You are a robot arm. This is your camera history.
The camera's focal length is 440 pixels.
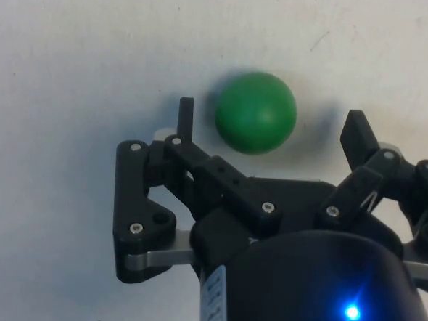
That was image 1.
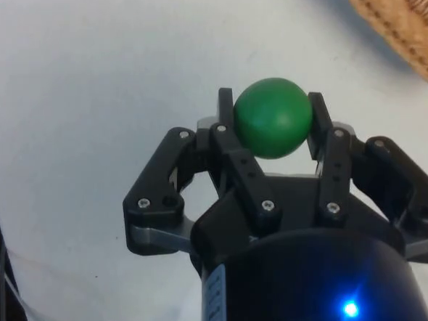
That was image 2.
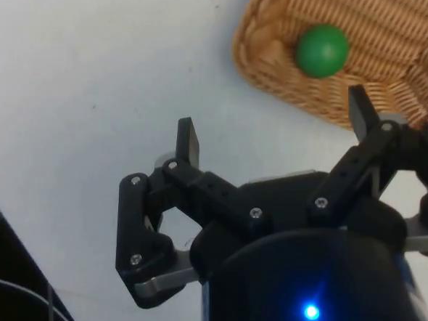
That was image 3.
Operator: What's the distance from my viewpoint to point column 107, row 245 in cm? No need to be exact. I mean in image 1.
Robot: 33 centimetres
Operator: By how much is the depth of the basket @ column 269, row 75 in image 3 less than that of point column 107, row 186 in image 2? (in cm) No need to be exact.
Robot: 17 centimetres
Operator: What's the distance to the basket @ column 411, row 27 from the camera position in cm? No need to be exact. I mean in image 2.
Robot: 38 centimetres
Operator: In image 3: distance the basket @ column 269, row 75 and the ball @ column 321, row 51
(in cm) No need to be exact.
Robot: 5 centimetres
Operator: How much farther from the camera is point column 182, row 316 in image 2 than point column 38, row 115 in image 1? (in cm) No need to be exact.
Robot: 41 centimetres
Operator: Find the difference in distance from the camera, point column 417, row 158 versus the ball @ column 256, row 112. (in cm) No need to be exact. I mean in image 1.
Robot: 7 centimetres
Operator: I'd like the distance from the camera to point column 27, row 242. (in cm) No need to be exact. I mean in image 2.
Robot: 60 centimetres
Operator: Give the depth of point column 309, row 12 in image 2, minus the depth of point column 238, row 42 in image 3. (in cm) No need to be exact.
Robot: 6 centimetres
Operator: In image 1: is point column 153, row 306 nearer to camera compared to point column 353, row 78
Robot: Nope
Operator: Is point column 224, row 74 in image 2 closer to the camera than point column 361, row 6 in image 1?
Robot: Nope
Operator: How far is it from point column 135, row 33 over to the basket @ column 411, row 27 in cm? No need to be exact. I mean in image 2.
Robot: 25 centimetres
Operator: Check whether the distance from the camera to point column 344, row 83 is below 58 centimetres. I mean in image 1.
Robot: Yep
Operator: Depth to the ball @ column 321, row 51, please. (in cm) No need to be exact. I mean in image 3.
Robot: 36 centimetres
